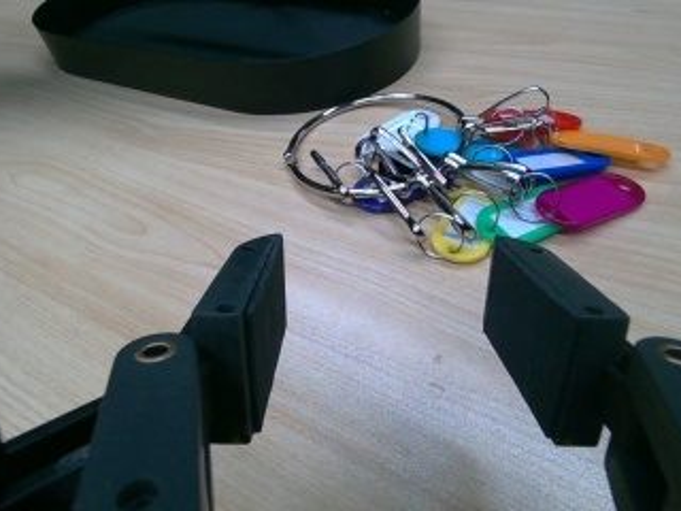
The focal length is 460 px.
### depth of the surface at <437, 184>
In this image, the depth of the surface at <437, 184> is roughly 18.5 centimeters.

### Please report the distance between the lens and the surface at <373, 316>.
In this image, the depth of the surface at <373, 316> is roughly 15.6 centimeters.

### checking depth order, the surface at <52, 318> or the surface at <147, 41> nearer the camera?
Looking at the surface at <52, 318> and the surface at <147, 41>, the camera sits closer to the surface at <52, 318>.

